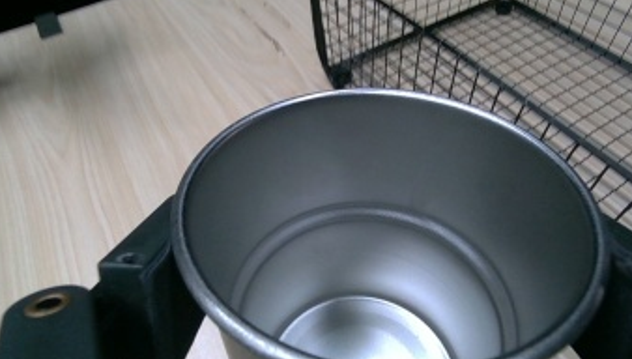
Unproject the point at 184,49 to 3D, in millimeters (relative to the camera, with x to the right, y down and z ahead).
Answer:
(-124, -123, 387)

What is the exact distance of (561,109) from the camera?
296 millimetres

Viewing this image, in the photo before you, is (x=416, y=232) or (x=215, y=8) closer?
(x=416, y=232)

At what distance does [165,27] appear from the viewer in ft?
1.36

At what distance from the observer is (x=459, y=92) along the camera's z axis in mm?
314

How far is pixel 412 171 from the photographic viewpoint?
0.333ft

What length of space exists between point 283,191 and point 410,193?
0.03 m

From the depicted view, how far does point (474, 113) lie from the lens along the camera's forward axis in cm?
8.8

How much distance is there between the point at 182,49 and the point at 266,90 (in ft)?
0.36

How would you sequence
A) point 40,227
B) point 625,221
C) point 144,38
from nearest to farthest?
point 625,221 < point 40,227 < point 144,38

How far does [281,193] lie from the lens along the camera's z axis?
99 mm

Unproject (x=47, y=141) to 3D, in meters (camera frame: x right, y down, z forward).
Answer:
(-0.210, -0.030, 0.324)

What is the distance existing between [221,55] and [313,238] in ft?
1.01

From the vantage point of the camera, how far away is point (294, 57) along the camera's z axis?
14.34 inches

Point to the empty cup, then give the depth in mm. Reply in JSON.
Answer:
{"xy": [384, 253], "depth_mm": 117}

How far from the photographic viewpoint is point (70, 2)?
1.636 ft

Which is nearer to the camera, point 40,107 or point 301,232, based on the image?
point 301,232
